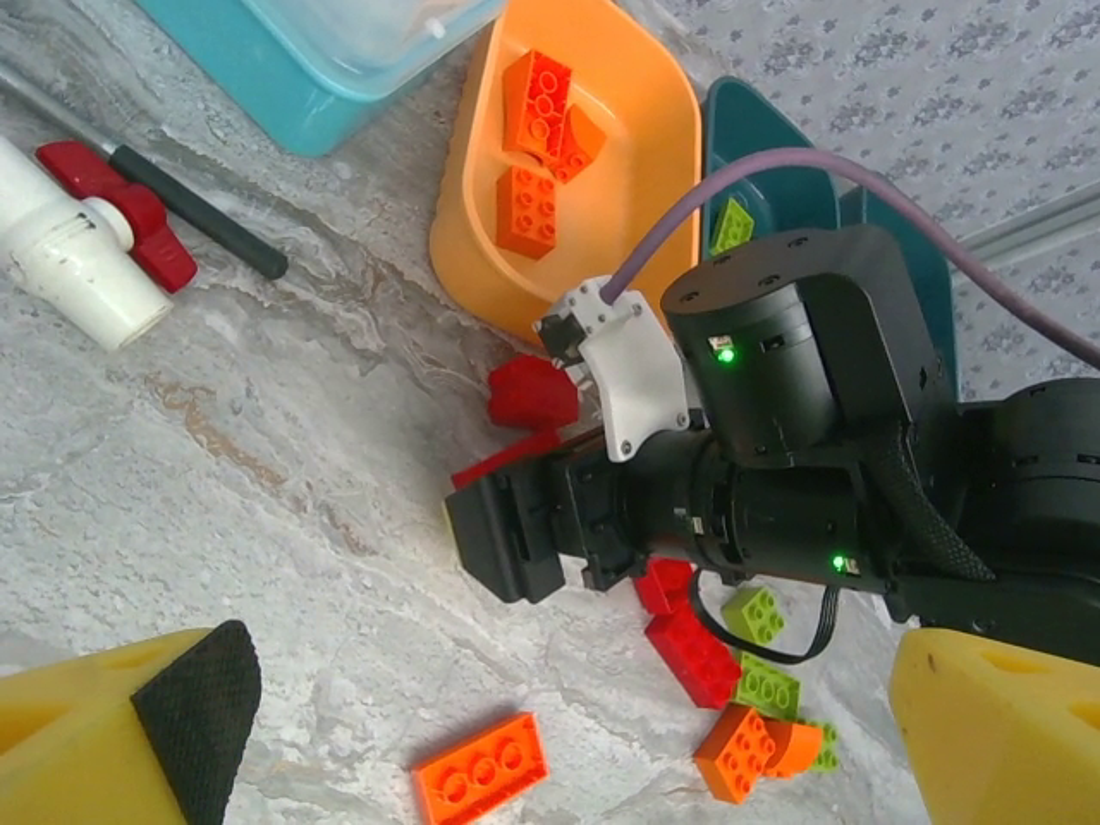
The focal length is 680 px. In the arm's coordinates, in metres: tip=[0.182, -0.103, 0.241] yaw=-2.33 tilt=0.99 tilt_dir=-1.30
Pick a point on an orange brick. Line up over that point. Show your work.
Orange brick: pixel (525, 193)
Going straight down, the gripper lands at: (210, 661)
Error right in the image: about 0.126 m
Error up in the image: about 0.267 m
Image right, in the arm's axes = (cos(yaw), sin(yaw)) = (cos(-2.33), sin(-2.33)) = (-0.688, -0.725)
Image up, in the arm's axes = (-sin(yaw), cos(yaw)) = (0.725, -0.688)
Move = error right * image right + error up * image up = 0.126 * (-0.688, -0.725) + 0.267 * (0.725, -0.688) = (0.107, -0.275) m
Goal = tip + move = (0.182, -0.103) + (0.107, -0.275) = (0.289, -0.378) m
Distance to move = sqrt(0.107^2 + (-0.275)^2) = 0.295 m
Lined up before moving (within 0.02 m)? 0.295 >= 0.02, so no
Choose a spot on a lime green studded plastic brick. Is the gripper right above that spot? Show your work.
Lime green studded plastic brick: pixel (750, 614)
Going straight down, the gripper lands at: (210, 661)
Error right in the image: about 0.318 m
Error up in the image: about 0.030 m
Image right, in the arm's axes = (cos(yaw), sin(yaw)) = (cos(-2.33), sin(-2.33)) = (-0.688, -0.725)
Image up, in the arm's axes = (-sin(yaw), cos(yaw)) = (0.725, -0.688)
Move = error right * image right + error up * image up = 0.318 * (-0.688, -0.725) + 0.030 * (0.725, -0.688) = (-0.197, -0.251) m
Goal = tip + move = (0.182, -0.103) + (-0.197, -0.251) = (-0.015, -0.354) m
Distance to move = sqrt((-0.197)^2 + (-0.251)^2) = 0.319 m
Lined up (within 0.02 m)? 0.319 >= 0.02, so no
